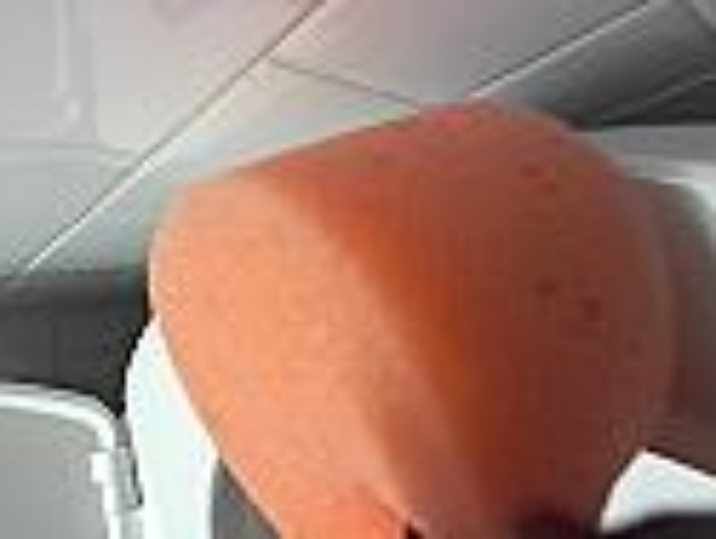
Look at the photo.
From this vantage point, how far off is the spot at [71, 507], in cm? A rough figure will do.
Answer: Somewhere near 35 centimetres.
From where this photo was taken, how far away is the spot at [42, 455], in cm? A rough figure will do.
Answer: That's 35 centimetres.
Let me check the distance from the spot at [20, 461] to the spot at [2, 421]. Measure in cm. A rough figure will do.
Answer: 3 centimetres
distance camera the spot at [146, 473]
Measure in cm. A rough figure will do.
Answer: The spot at [146, 473] sits about 34 centimetres away.
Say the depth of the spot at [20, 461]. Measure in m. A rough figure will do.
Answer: It's 0.35 metres away.
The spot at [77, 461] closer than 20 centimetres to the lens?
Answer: No
